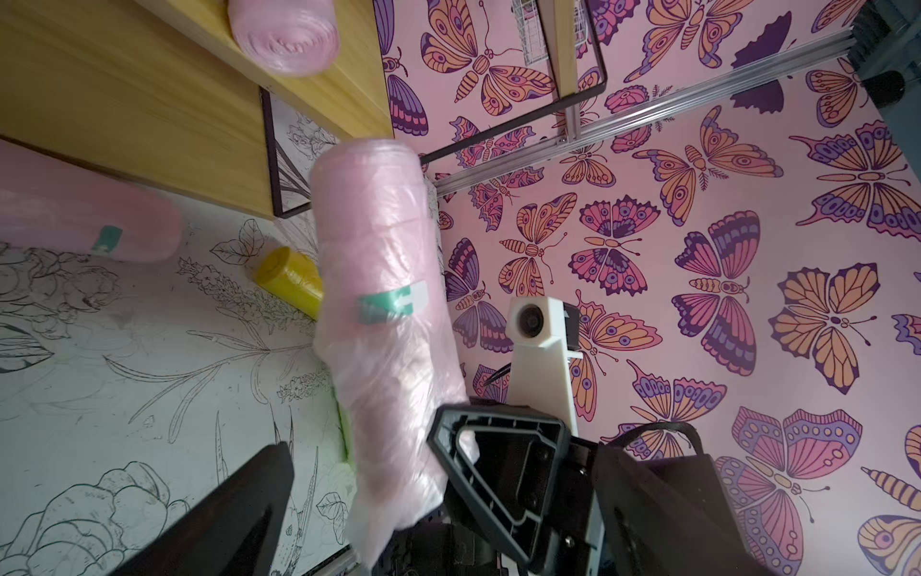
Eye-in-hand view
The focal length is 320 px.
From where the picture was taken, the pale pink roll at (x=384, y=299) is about 11.7 centimeters away.
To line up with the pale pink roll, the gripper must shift left.
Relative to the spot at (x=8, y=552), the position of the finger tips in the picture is higher.
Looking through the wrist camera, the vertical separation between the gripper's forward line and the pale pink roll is 3.0 centimeters up.
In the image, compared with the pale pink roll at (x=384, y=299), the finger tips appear lower.
